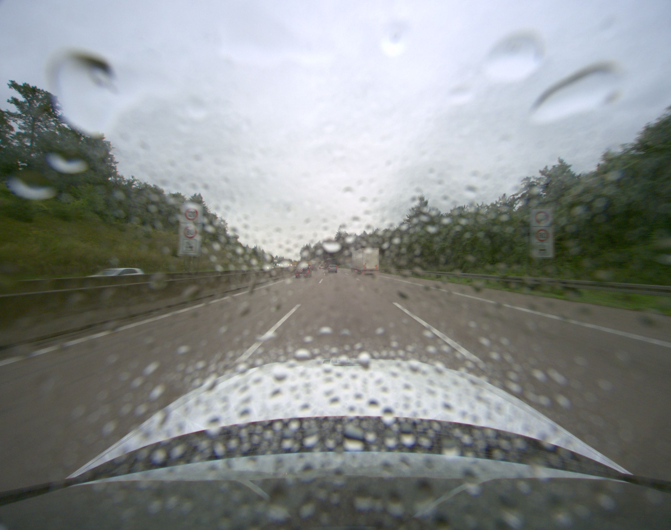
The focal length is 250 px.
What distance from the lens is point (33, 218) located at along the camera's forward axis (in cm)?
3169

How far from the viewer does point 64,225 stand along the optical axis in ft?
119

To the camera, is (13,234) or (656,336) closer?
(656,336)

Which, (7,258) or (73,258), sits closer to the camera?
(7,258)

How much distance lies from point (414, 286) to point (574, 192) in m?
10.8

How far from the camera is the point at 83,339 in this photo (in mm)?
5666

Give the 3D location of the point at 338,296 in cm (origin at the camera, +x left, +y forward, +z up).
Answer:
(10, 1269, -163)

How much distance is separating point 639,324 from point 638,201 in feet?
47.3

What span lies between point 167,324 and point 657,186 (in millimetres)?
23108

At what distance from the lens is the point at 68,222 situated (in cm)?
3727

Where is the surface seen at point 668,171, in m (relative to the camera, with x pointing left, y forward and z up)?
(-15.95, 12.21, 4.42)

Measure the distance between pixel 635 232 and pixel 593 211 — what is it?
6.88 ft

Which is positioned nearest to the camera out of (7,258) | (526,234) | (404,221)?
(526,234)

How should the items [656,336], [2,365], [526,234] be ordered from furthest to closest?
[526,234], [656,336], [2,365]

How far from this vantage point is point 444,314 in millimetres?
7547

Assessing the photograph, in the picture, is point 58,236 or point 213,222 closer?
point 213,222

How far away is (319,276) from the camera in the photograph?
2888cm

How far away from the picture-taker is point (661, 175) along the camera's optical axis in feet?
43.0

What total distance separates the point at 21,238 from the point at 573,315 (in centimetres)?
4695

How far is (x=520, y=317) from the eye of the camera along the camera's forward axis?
273 inches

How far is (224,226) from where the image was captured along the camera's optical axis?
47.8 ft

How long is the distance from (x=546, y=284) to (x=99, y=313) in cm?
1738

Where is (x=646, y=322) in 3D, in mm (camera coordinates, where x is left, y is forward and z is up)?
(-7545, 6184, -1424)
